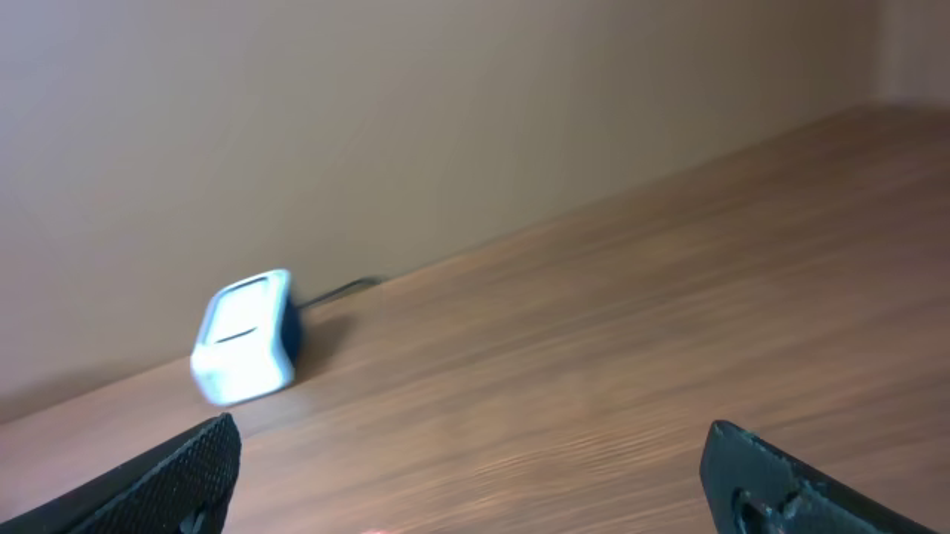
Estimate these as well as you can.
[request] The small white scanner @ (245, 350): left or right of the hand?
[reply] Pretty sure it's left.
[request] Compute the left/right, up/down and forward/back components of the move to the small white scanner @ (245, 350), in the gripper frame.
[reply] Shift 22.5 cm to the left, 20.3 cm down and 32.3 cm forward.
